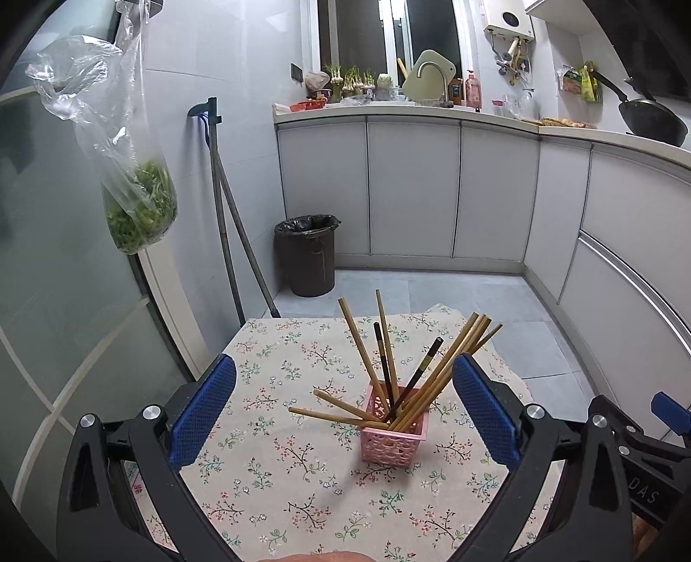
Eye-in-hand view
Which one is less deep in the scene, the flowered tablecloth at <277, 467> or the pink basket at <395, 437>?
the pink basket

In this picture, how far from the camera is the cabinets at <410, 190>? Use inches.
43 inches

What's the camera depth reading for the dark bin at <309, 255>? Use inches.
41 inches

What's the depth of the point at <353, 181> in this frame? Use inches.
44 inches

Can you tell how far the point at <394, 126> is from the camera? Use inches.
38 inches

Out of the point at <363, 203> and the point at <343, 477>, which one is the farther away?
the point at <363, 203>

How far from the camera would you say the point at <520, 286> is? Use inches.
44 inches

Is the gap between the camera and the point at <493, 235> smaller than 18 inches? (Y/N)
N

